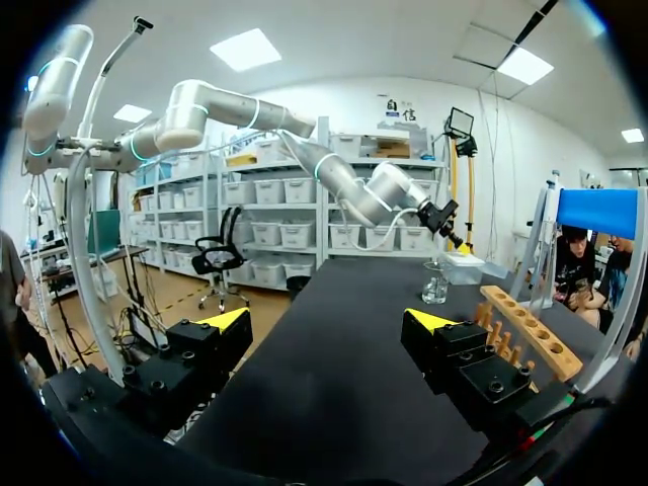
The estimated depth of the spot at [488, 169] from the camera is 2.0 m.
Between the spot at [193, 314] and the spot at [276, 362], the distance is 1.9 m.
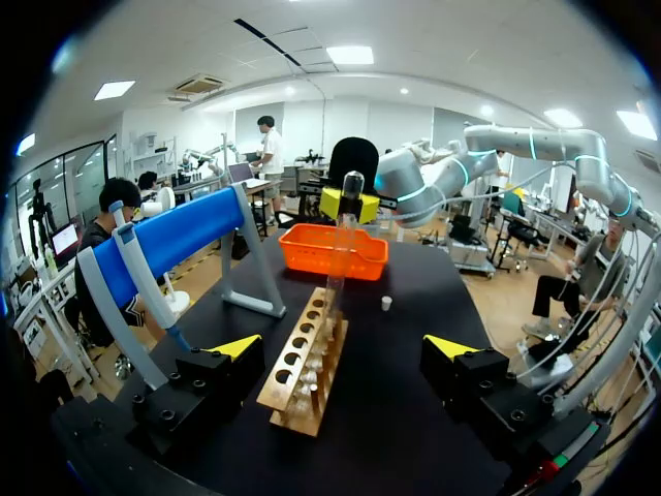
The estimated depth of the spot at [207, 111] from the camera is 3.9 m.
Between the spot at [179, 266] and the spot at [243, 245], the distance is 0.8 m.
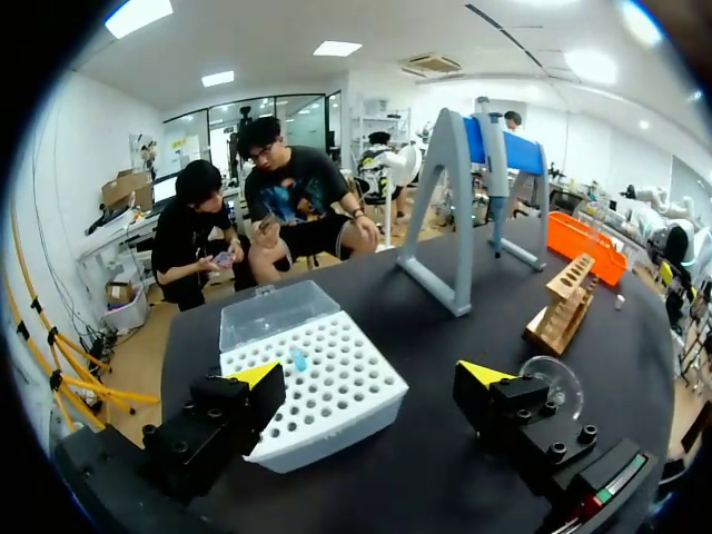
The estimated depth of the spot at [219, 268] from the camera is 0.9 m.
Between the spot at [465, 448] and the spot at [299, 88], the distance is 6.2 m.
